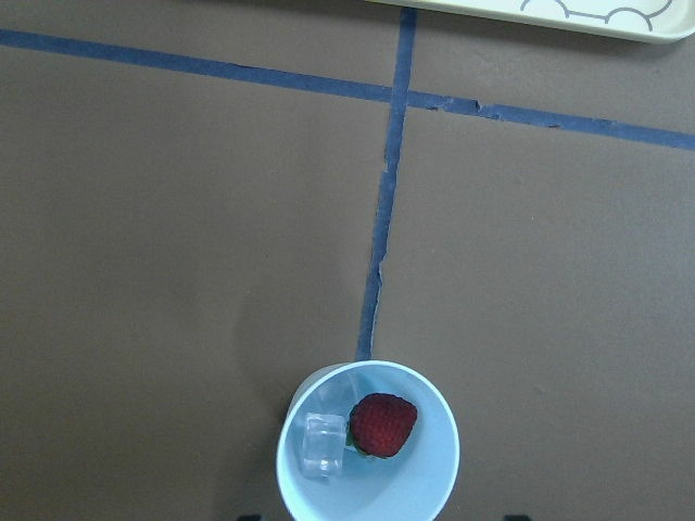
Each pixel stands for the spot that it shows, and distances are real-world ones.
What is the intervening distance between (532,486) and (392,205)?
0.18m

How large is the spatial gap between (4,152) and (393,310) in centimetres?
24.7

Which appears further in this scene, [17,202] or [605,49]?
[605,49]

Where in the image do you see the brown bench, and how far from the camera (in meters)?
[163,272], 0.295 meters

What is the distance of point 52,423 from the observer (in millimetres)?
286

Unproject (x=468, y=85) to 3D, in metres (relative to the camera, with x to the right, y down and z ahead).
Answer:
(0.074, -0.110, 0.311)

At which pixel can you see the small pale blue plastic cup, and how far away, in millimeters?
(439, 478), 231 millimeters

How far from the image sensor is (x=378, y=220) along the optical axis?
11.90 inches

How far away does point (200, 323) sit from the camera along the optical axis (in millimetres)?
293

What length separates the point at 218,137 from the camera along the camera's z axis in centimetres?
30.1

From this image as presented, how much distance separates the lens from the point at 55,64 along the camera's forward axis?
30.0 centimetres

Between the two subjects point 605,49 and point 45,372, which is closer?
point 45,372

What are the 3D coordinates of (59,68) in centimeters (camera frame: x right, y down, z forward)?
(-17.2, -11.6, 30.0)

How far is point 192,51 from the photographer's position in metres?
0.30

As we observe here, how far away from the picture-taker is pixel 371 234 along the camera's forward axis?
30.2cm

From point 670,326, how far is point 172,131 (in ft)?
1.06

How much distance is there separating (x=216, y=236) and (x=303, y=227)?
0.05 m

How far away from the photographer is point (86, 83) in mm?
300
